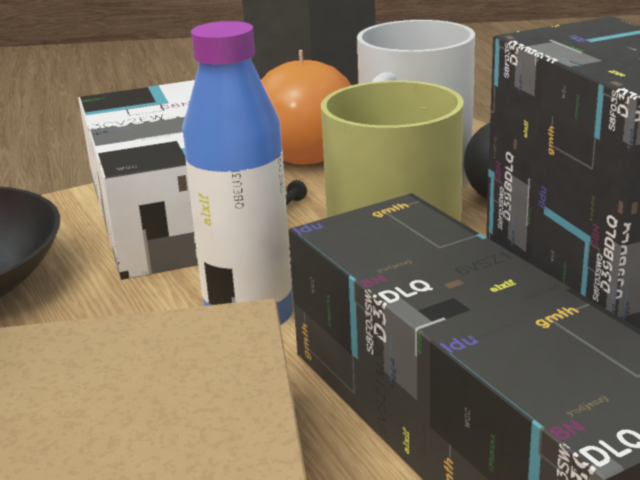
Q: Give the depth of the bottle at (236,173) relative to the camera. [m]
A: 0.474 m
Q: How far off is the box at (570,156) from whoever took this picture, in m?
A: 0.391 m
Q: Range to the spot at pixel (470,254), in m?
A: 0.430 m
Q: Who's closer to the camera, the spot at pixel (515,261) or the spot at pixel (48,78)?
A: the spot at pixel (515,261)
